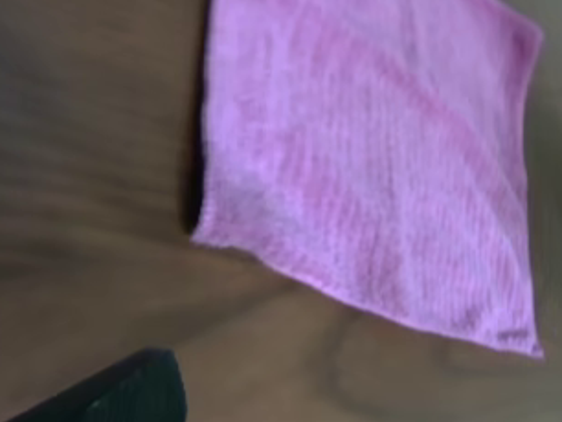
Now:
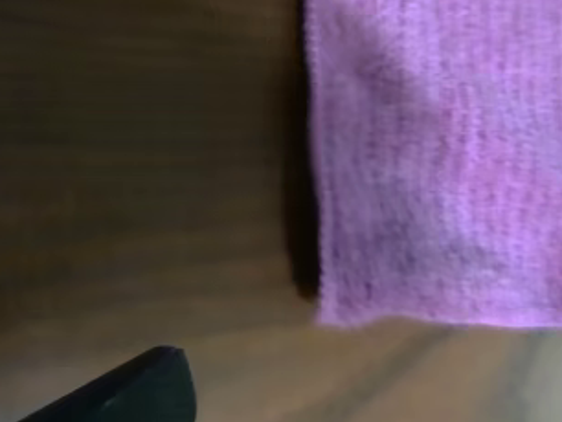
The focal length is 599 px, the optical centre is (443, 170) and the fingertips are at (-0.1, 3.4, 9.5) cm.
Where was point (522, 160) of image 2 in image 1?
[341, 184]
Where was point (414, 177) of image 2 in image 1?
[266, 174]
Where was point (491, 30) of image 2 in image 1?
[323, 100]
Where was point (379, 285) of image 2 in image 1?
[241, 215]
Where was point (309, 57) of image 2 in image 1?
[207, 74]
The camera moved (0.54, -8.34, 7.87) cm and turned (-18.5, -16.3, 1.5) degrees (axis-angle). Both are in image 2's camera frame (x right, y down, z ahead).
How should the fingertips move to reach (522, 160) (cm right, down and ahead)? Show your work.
Same point in image 1: (341, 184)
Lens distortion: small
Corrected for the turn = (341, 184) rotated by (18.5, 16.3, -1.5) degrees = (511, -15)
Disparity in y = -15 - 160 = -175 px
Pixels from centre = -15 - 170 = -185 px
Depth = (focal length × move down - pixels from centre × move ahead) / disparity = (599 × (-8.34) - (-185) × 7.87) / (-175) = (-4995.66 - (-1455.95)) / (-175) = -3539.71 / (-175) = 20.2 cm
Right of the camera = (x - centre x) × depth / focal length = (522 - 443) × 20.2 / 599 = 2.7 cm
Down from the camera = (y - centre y) × depth / focal length = (160 - 170) × 20.2 / 599 = -0.3 cm
Offset = (right, down, depth) - fingertips = (2.7, -0.3, 20.2) - (-0.1, 3.4, 9.5) = (2.8, -3.7, 10.7) cm
Between the fingers? no
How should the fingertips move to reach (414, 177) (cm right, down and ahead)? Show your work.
Same point in image 1: (266, 174)
Lens distortion: small
Corrected for the turn = (266, 174) rotated by (18.5, 16.3, -1.5) degrees = (436, -21)
Disparity in y = -21 - 177 = -198 px
Pixels from centre = -21 - 170 = -191 px
Depth = (focal length × move down - pixels from centre × move ahead) / disparity = (599 × (-8.34) - (-191) × 7.87) / (-198) = (-4995.66 - (-1503.17)) / (-198) = -3492.49 / (-198) = 17.6 cm
Right of the camera = (x - centre x) × depth / focal length = (414 - 443) × 17.6 / 599 = -0.9 cm
Down from the camera = (y - centre y) × depth / focal length = (177 - 170) × 17.6 / 599 = 0.2 cm
Offset = (right, down, depth) - fingertips = (-0.9, 0.2, 17.6) - (-0.1, 3.4, 9.5) = (-0.8, -3.2, 8.1) cm
Between the fingers? no
